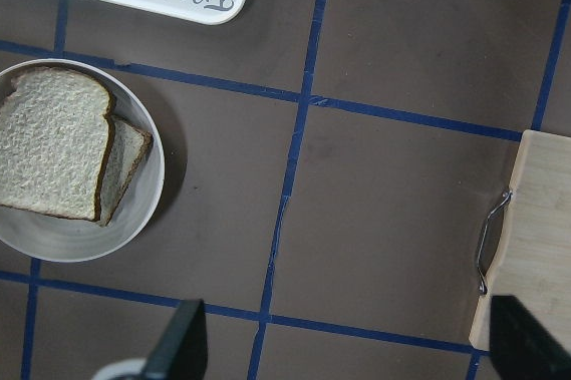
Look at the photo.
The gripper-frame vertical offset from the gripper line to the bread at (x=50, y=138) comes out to 2.8 cm up.
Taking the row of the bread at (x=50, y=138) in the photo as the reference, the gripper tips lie below it.
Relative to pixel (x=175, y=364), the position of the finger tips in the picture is higher.
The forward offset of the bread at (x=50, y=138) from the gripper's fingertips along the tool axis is 27.5 cm.
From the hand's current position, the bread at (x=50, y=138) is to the left.
